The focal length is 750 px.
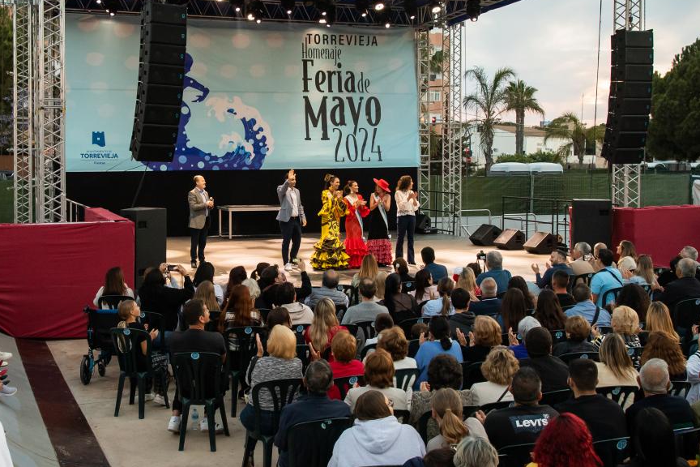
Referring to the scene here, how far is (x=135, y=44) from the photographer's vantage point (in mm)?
16063

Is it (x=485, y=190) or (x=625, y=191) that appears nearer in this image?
(x=625, y=191)

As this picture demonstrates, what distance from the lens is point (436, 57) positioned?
4786 centimetres

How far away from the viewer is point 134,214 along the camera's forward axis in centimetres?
990

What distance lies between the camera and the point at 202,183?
38.0 ft

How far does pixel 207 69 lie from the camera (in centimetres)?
1682

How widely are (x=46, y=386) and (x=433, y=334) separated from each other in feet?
13.0

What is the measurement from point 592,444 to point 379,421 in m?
0.91

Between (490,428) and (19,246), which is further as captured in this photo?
(19,246)

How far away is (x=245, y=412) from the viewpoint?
4.78 metres

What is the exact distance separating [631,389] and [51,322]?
22.2ft

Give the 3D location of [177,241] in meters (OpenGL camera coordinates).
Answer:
(-3.97, -0.18, -16.94)

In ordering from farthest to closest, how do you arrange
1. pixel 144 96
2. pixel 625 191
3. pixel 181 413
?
1. pixel 625 191
2. pixel 144 96
3. pixel 181 413

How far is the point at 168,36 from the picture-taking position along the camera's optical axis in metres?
10.7

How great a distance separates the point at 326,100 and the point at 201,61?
3.21 meters

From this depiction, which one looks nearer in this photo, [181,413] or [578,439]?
[578,439]

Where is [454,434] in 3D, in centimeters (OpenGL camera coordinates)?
(43, -85, -332)

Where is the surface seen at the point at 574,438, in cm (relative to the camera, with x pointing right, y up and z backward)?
(83, -77, -302)

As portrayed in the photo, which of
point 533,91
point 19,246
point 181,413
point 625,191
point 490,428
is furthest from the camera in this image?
point 533,91

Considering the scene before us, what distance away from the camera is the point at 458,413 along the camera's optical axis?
3.40 m

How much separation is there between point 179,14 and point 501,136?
7057 centimetres

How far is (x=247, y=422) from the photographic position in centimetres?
476

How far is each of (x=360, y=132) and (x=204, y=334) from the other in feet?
44.6
